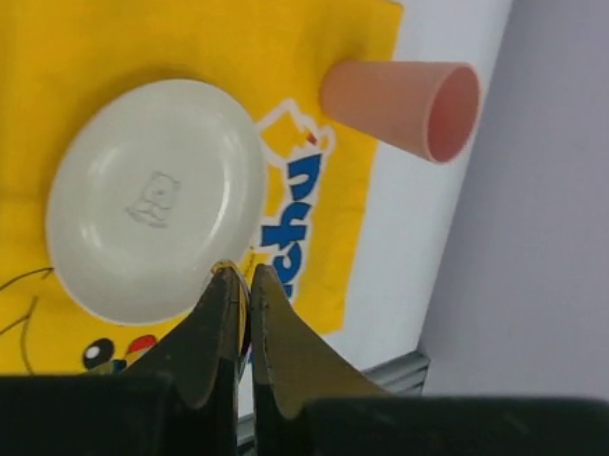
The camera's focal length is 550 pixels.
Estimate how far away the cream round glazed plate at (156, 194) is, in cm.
42.8
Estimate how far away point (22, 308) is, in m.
0.395
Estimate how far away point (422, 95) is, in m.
0.438
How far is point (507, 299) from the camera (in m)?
0.794
